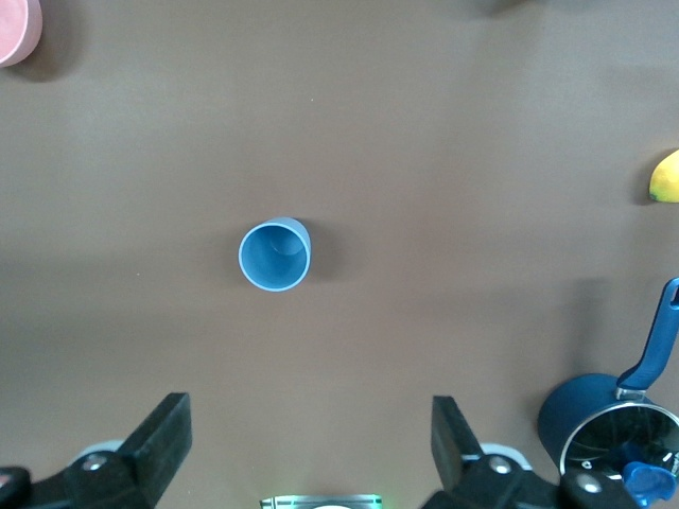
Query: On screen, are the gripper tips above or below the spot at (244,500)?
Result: Above.
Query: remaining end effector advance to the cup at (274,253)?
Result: 38 cm.
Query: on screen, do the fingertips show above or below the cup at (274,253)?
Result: Below.
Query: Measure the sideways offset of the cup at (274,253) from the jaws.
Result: Left: 8 cm.
